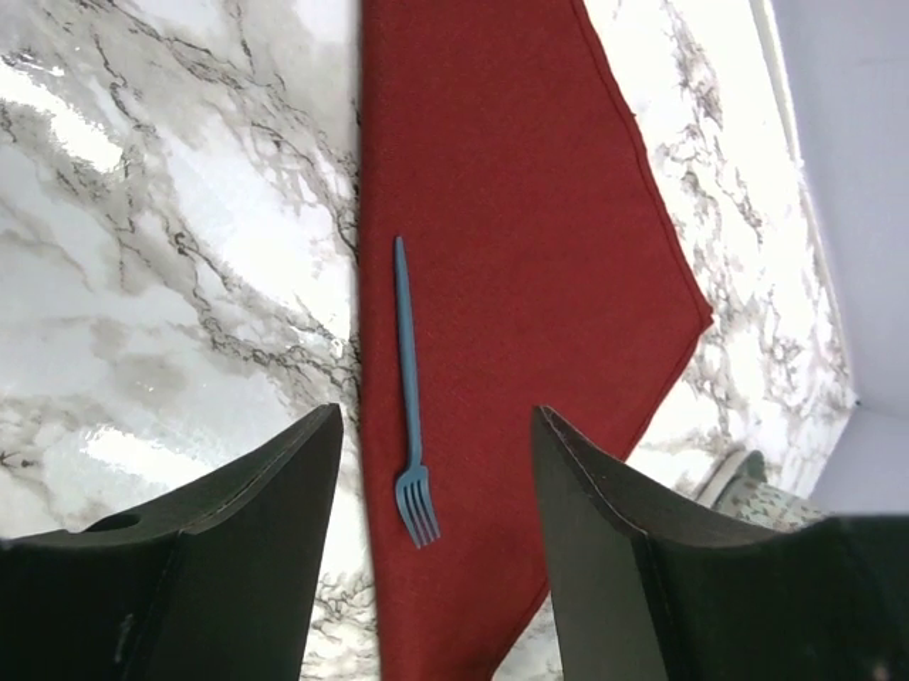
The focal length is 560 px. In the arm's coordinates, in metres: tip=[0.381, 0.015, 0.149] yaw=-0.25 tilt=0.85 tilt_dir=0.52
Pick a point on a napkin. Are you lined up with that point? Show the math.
Napkin: at (557, 297)
Where the gripper would land, going straight down: (254, 317)
Error right in the picture: about 0.193 m
Error up in the picture: about -0.019 m, ignoring height (the point only appears above the landing spot because of the viewpoint)
Picture right, in the arm's axes = (cos(yaw), sin(yaw)) = (cos(-0.25), sin(-0.25)) = (0.969, -0.247)
Picture up, in the arm's axes = (-sin(yaw), cos(yaw)) = (0.247, 0.969)
Move = error right * picture right + error up * picture up = 0.193 * (0.969, -0.247) + (-0.019) * (0.247, 0.969) = (0.182, -0.066) m
Goal = tip + move = (0.381, 0.015) + (0.182, -0.066) = (0.563, -0.051) m
Length of the move = sqrt(0.182^2 + (-0.066)^2) = 0.194 m
Lined up (within 0.02 m)? 0.194 >= 0.02, so no
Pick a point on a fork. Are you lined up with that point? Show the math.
Fork: at (412, 485)
Where the gripper would land, going straight down: (254, 317)
Error right in the picture: about 0.078 m
Error up in the picture: about -0.115 m
Picture right, in the arm's axes = (cos(yaw), sin(yaw)) = (cos(-0.25), sin(-0.25)) = (0.969, -0.247)
Picture up, in the arm's axes = (-sin(yaw), cos(yaw)) = (0.247, 0.969)
Move = error right * picture right + error up * picture up = 0.078 * (0.969, -0.247) + (-0.115) * (0.247, 0.969) = (0.047, -0.131) m
Goal = tip + move = (0.381, 0.015) + (0.047, -0.131) = (0.428, -0.116) m
Length of the move = sqrt(0.047^2 + (-0.131)^2) = 0.139 m
Lined up (within 0.02 m)? 0.139 >= 0.02, so no
